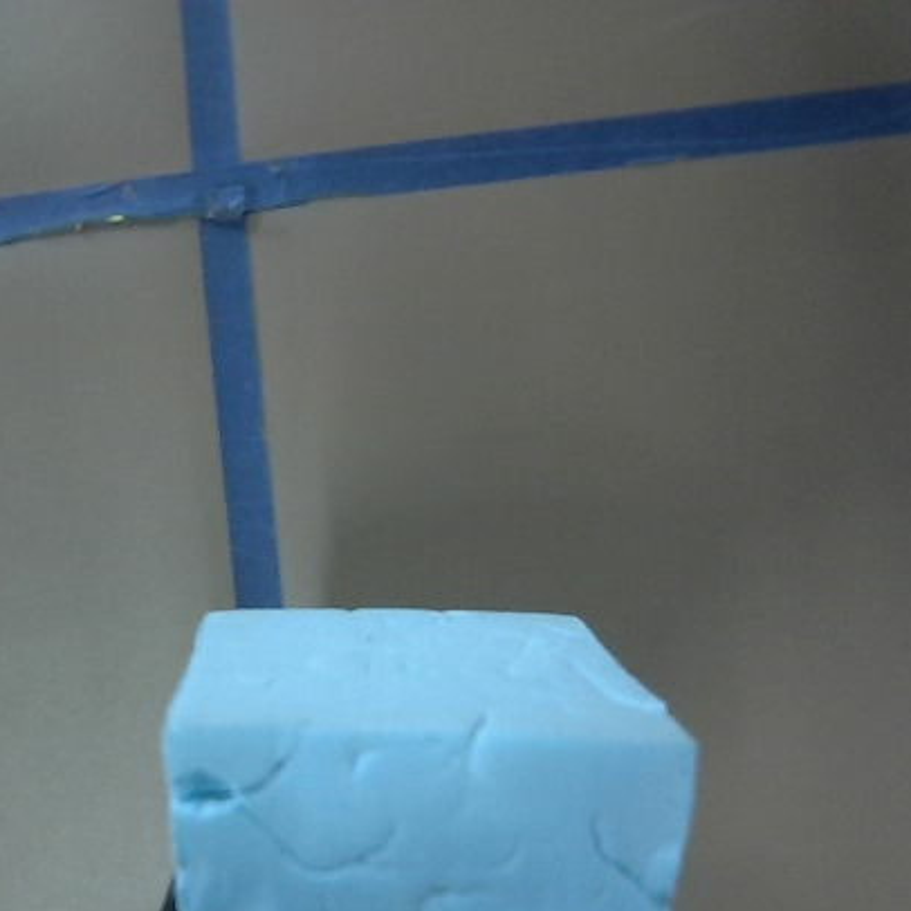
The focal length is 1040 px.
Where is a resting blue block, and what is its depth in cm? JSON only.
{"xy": [434, 806], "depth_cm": 11.5}
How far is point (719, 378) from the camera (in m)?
0.207
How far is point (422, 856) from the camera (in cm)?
11.6
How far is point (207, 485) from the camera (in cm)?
21.6
